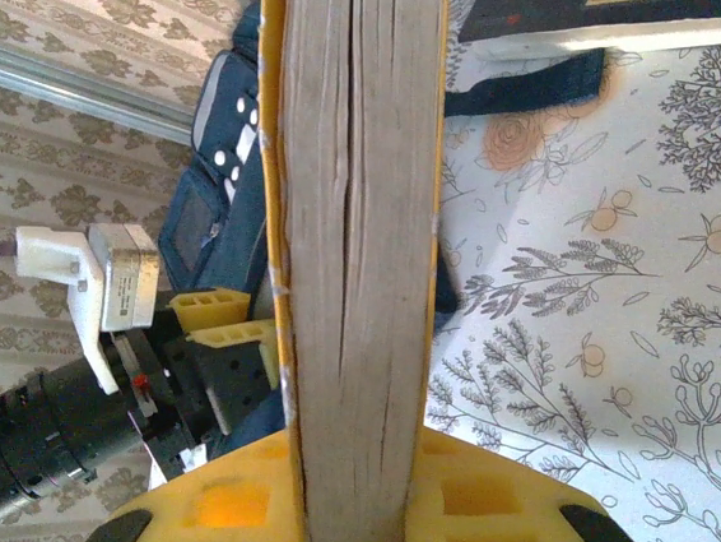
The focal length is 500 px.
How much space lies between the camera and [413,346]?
64 mm

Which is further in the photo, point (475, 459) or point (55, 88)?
point (55, 88)

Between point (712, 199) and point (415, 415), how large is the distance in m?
0.18

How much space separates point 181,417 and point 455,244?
17.8 centimetres

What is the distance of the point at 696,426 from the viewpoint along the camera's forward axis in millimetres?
181

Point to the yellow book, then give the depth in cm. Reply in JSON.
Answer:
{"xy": [357, 212], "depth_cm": 6.0}

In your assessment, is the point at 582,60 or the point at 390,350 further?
the point at 582,60

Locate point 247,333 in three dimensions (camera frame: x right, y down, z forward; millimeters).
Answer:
(-63, 35, 275)

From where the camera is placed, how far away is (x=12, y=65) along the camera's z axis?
0.71m

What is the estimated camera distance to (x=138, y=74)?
0.75 m

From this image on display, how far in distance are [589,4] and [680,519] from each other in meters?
0.22

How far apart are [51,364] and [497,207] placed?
0.71 metres

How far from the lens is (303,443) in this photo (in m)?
0.06

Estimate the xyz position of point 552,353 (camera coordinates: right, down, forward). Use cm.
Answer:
(8.8, 3.8, 23.2)

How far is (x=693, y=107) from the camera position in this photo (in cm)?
20.0

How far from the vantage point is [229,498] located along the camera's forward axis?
0.07 metres

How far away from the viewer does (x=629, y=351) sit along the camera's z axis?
8.04 inches
